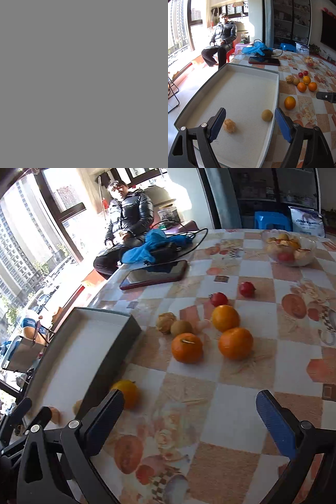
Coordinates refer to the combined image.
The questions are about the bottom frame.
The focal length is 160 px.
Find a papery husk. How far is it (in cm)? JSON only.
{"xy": [165, 322], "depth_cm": 20.9}
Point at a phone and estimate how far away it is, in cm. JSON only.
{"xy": [154, 274], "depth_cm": 32.2}
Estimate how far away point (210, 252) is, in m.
0.335
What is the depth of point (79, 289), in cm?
153.1
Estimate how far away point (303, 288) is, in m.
0.207
